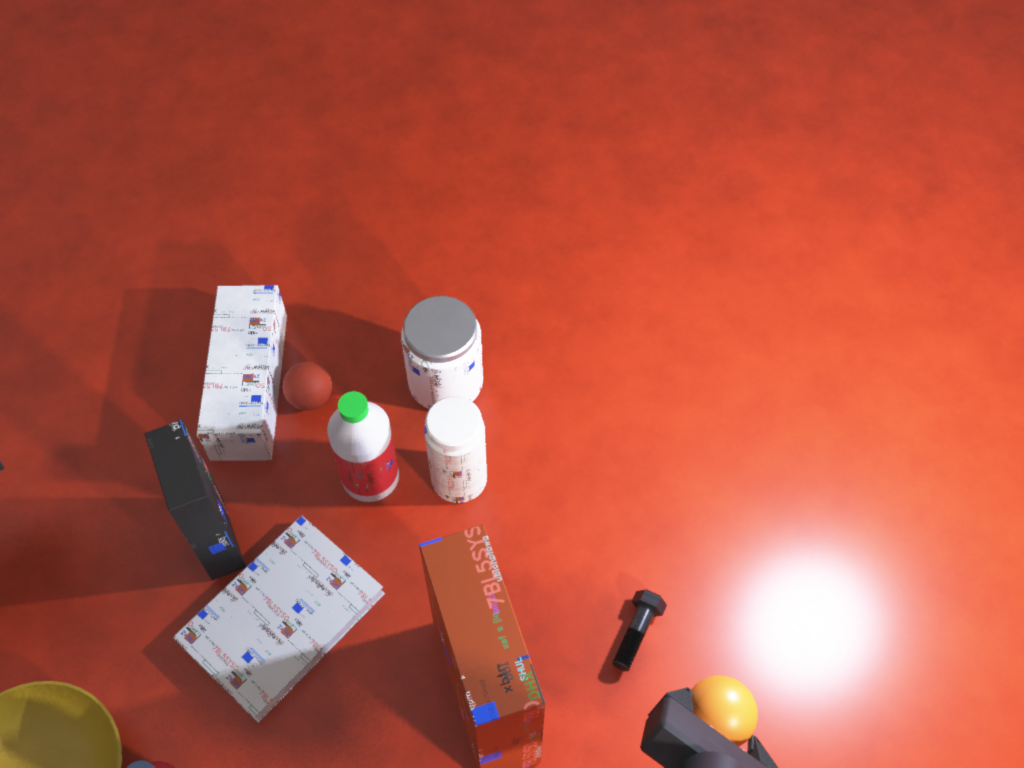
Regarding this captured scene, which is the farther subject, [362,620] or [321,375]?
[321,375]

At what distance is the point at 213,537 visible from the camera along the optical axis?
3.928 feet

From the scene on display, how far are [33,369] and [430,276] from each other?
49.2 centimetres

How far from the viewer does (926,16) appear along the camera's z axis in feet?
5.61

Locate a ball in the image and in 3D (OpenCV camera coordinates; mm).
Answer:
(726, 707), at (191, 288, 1045)

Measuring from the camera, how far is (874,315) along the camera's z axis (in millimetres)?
1449

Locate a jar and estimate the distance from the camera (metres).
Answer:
[442, 350], 1.280 metres

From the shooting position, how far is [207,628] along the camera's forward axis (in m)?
1.23

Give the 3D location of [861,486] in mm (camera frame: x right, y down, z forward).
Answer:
(396, 116, 1333)

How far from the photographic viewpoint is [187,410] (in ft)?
4.54

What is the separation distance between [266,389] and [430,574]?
15.14 inches

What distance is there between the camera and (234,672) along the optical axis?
1.21 metres

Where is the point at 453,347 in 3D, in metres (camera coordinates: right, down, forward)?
(-0.064, -0.040, 1.282)

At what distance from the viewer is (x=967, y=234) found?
151.1 centimetres

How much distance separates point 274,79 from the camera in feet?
5.42

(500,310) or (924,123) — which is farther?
(924,123)

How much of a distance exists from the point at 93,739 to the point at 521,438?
1.816 feet

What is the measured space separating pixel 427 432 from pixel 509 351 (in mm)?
242
